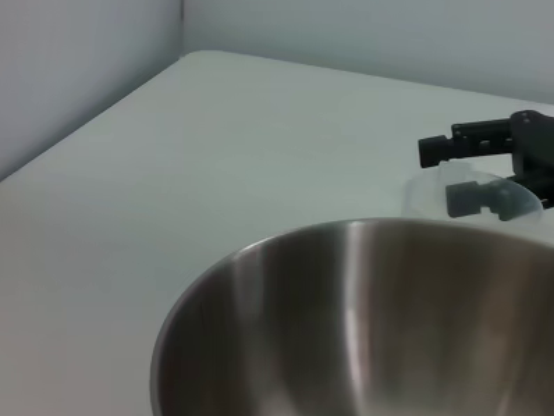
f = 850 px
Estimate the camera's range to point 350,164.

65.3 cm

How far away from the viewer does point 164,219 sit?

56.3 cm

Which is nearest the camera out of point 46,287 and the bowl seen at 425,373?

the bowl seen at 425,373

